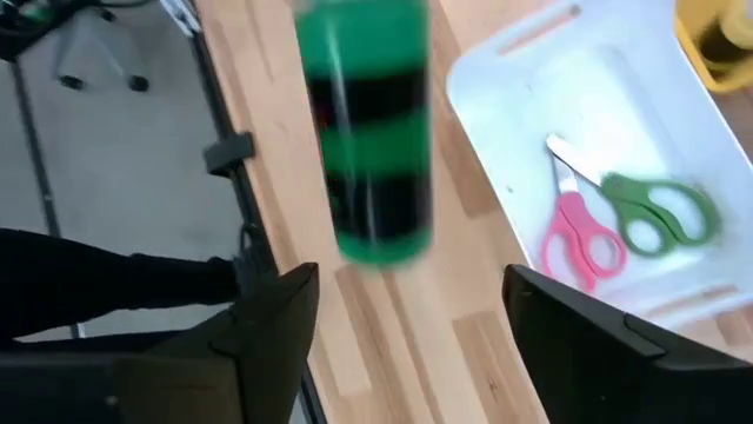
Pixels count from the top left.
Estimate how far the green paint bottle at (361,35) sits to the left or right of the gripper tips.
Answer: 1.4 cm left.
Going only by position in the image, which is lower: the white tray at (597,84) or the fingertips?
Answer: The fingertips.
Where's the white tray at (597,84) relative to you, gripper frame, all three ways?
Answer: 15.7 cm right, then 4.7 cm up, then 21.2 cm forward.
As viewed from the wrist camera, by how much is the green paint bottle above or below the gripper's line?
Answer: 6.3 cm up.
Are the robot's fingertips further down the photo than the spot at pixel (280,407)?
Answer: No.
